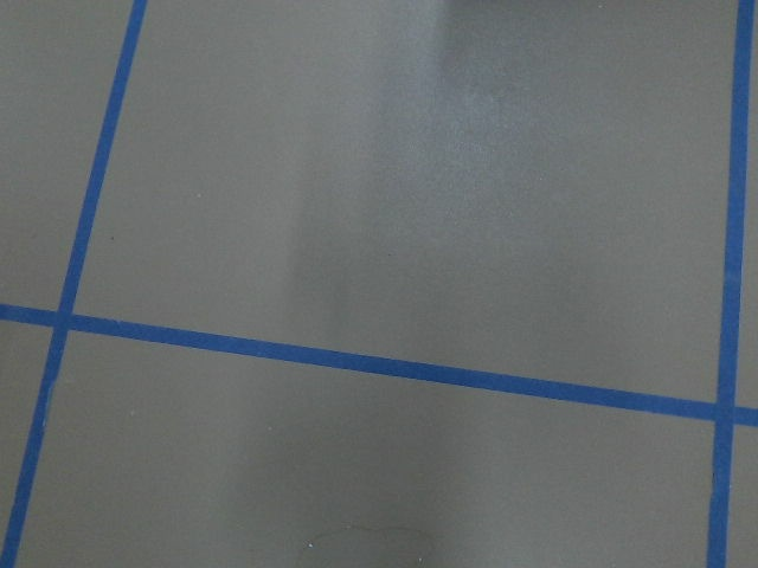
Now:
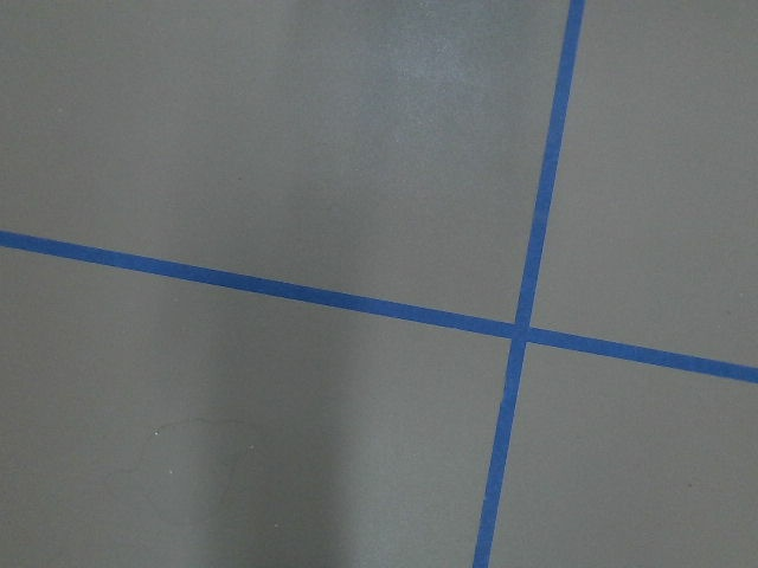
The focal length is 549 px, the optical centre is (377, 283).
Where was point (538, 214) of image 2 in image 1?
[729, 277]
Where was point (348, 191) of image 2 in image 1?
[512, 262]
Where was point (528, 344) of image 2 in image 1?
[736, 427]
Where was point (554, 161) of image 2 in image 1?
[741, 217]
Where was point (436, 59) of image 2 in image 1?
[596, 118]
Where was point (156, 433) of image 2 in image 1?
[315, 545]
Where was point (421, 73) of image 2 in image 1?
[580, 133]
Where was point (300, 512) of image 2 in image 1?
out of view
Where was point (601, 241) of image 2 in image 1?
out of view
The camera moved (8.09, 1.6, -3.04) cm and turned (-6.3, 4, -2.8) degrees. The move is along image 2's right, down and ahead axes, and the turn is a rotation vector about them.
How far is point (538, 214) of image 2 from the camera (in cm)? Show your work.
Same point in image 1: (729, 277)
Lens distortion: small
Corrected for the turn = (729, 277) rotated by (6.3, -4, 2.8) degrees = (680, 234)
Parallax in x = 680 − 538 = 142 px
Pixels from centre = 680 − 377 = 303 px
Depth = (focal length × move right − pixels from centre × move ahead) ÷ parallax = (549 × 8.09 − 303 × (-3.04)) ÷ 142 = (4441.41 − (-921.12)) ÷ 142 = 5362.53 ÷ 142 = 37.8 cm
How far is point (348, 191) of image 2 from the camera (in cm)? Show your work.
Same point in image 1: (512, 262)
Lens distortion: small
Corrected for the turn = (512, 262) rotated by (6.3, -4, 2.8) degrees = (475, 207)
Parallax in x = 475 − 348 = 127 px
Pixels from centre = 475 − 377 = 98 px
Depth = (focal length × move right − pixels from centre × move ahead) ÷ parallax = (549 × 8.09 − 98 × (-3.04)) ÷ 127 = (4441.41 − (-297.92)) ÷ 127 = 4739.33 ÷ 127 = 37.3 cm
